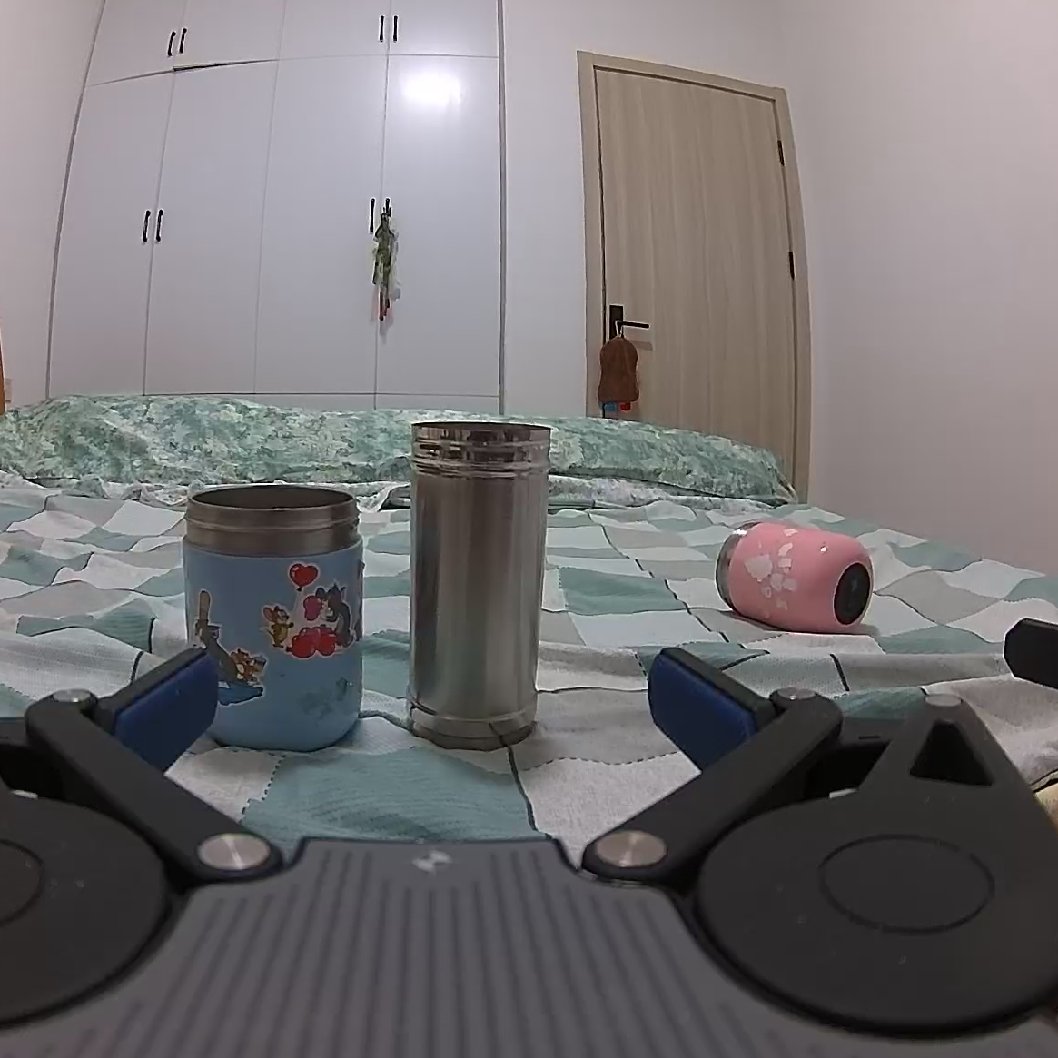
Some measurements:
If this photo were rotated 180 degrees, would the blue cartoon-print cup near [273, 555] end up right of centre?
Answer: Yes
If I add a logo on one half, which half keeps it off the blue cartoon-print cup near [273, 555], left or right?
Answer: Right
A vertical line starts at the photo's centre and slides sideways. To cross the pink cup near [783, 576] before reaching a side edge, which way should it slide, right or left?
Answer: Right
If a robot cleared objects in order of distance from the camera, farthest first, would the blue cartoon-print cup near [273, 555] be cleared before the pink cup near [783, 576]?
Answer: No
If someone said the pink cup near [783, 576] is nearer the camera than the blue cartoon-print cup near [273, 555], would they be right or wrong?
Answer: Wrong
